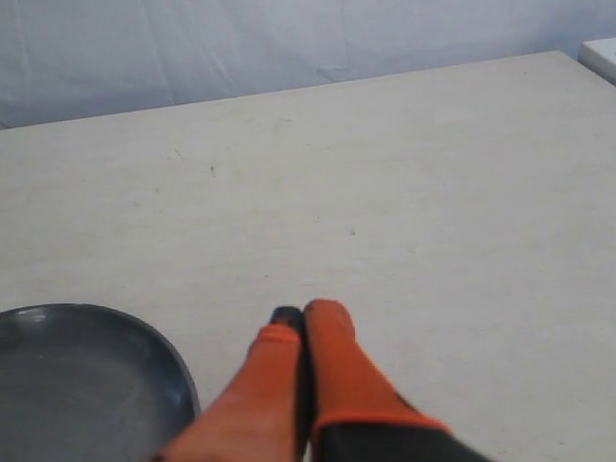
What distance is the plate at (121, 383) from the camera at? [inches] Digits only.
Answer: 13.2
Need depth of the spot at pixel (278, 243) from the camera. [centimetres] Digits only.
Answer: 42.7
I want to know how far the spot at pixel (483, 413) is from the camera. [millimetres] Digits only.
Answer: 298
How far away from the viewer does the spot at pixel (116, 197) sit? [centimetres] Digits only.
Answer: 50.8
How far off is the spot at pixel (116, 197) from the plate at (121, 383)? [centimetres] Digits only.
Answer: 22.7
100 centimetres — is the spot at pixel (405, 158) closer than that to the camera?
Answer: yes
